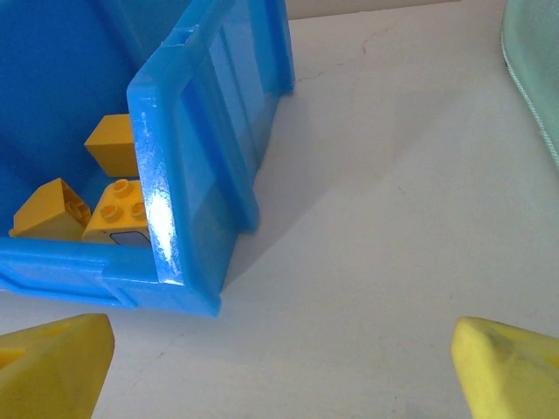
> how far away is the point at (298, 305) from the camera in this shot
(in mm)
About 168 millimeters from the camera.
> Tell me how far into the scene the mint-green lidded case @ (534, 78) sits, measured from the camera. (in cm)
The camera is 20.3 centimeters from the mint-green lidded case @ (534, 78).
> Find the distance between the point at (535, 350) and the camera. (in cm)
Approximately 7.1 centimeters.
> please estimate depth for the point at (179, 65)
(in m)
Around 0.112 meters.
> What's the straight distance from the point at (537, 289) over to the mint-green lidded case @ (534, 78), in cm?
13.0 centimeters
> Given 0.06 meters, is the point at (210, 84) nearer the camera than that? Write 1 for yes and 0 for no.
0
